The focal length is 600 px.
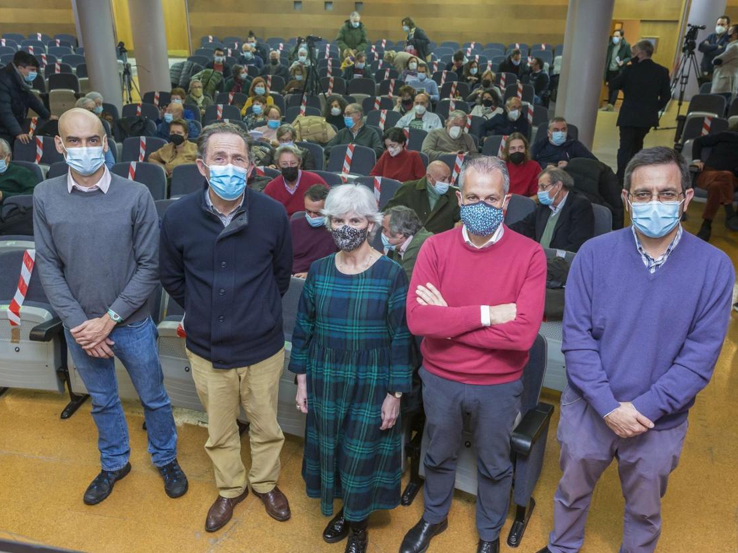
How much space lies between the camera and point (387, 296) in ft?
7.79

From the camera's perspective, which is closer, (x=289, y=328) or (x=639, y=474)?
(x=639, y=474)

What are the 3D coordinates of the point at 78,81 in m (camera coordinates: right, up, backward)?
(-5.76, 3.86, -12.04)

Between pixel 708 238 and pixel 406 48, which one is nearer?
pixel 708 238

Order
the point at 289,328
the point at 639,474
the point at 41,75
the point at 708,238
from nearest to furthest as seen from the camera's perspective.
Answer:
the point at 639,474, the point at 289,328, the point at 708,238, the point at 41,75

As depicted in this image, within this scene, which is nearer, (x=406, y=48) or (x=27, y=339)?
(x=27, y=339)

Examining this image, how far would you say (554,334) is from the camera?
11.4 ft

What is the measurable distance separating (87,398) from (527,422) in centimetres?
274

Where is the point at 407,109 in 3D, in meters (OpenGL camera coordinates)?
(0.59, 2.58, -9.32)

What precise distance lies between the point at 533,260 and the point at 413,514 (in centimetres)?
142

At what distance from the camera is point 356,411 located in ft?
8.03

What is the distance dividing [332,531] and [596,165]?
394 centimetres

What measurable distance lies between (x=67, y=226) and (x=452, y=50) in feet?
53.5

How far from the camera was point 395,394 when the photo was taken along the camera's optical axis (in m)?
2.42

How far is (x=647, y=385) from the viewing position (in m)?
2.12

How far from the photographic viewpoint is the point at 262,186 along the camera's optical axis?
5539 mm

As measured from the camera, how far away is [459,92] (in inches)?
442

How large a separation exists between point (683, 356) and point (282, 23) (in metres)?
19.9

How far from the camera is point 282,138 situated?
21.3 feet

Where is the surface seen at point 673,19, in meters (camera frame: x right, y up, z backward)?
(8.22, 6.95, -16.25)

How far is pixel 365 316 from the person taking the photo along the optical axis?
2.36m

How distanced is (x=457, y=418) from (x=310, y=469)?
27.2 inches

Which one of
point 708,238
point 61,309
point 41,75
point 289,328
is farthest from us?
point 41,75
